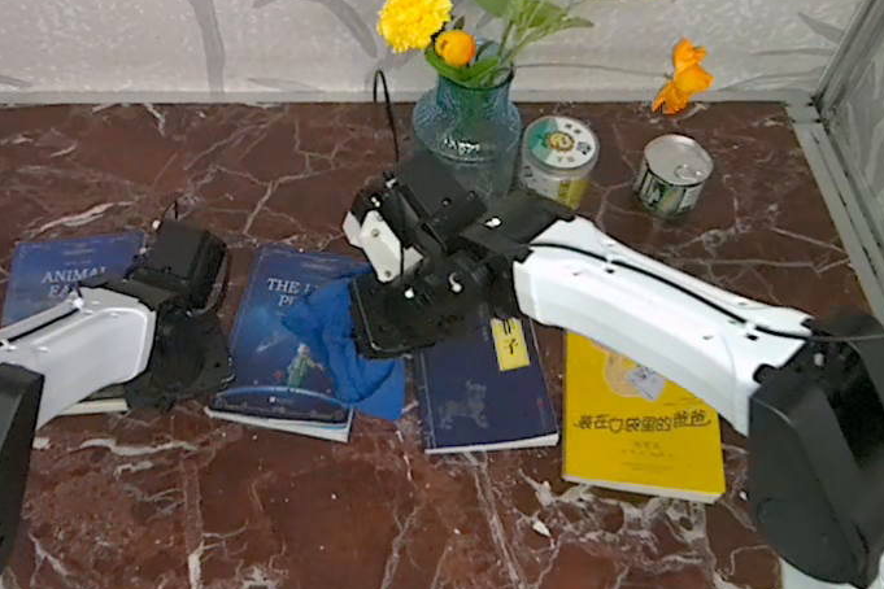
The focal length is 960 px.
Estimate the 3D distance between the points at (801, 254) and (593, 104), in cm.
31.2
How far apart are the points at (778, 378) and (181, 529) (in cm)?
57.9
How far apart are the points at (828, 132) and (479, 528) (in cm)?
74.7
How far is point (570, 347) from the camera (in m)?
0.986
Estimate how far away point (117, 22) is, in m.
1.185
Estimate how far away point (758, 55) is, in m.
1.232
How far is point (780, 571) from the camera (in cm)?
57.6
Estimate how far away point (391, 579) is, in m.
0.857
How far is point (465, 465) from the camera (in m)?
0.923
